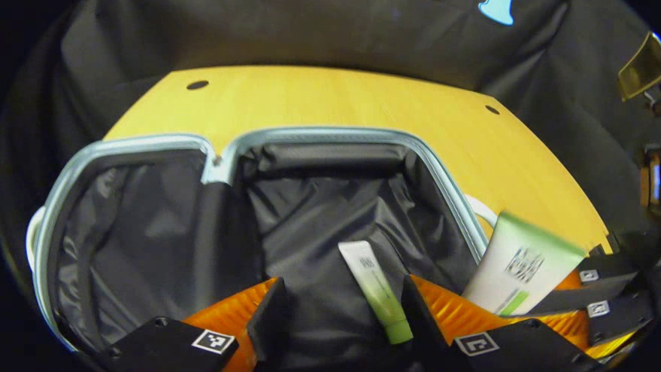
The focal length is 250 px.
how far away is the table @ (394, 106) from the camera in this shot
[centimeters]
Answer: It's 48.9 cm away.
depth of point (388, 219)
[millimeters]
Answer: It's roughly 258 mm from the lens.
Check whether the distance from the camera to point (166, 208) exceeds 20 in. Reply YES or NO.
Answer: NO
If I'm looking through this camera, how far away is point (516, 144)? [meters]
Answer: Looks like 0.485 m.
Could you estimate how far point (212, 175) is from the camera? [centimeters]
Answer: Around 19.5 cm.
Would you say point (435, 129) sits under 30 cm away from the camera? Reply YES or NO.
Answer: NO
